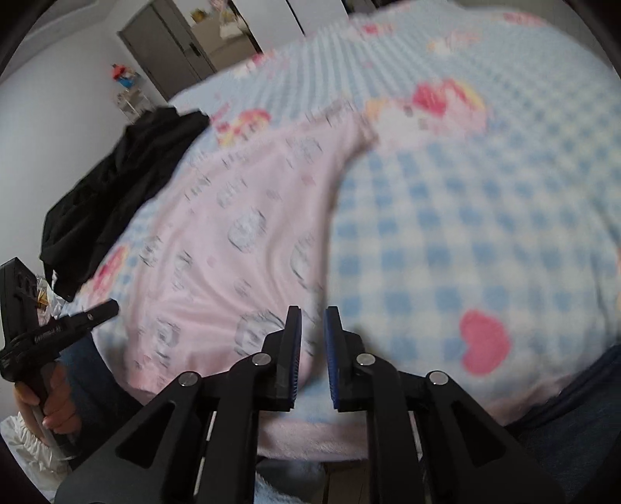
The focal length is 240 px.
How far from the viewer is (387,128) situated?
222mm

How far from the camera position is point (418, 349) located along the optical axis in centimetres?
11.7

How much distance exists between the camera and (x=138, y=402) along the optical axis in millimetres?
138

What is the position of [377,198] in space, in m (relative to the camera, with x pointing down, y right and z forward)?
(-0.046, 0.054, 0.180)

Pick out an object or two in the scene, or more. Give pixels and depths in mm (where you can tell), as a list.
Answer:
- dark cabinet (170, 58)
- black garment (116, 186): 404 mm

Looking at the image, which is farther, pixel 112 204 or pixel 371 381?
pixel 112 204

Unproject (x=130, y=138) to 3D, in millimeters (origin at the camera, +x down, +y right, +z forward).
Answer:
(-316, -477, 449)

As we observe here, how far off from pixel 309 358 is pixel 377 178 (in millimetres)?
151

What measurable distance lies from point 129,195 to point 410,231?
0.558 meters

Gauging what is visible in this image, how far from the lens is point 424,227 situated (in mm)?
148

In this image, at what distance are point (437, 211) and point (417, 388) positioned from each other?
0.123 meters

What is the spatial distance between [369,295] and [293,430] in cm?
10.3

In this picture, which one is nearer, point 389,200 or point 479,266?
point 479,266

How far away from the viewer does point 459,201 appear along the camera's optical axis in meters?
0.140

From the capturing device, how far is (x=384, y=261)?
0.152 meters

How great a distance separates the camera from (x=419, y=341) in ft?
0.387

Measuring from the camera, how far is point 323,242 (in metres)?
0.178

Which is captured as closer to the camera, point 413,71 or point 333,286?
point 333,286
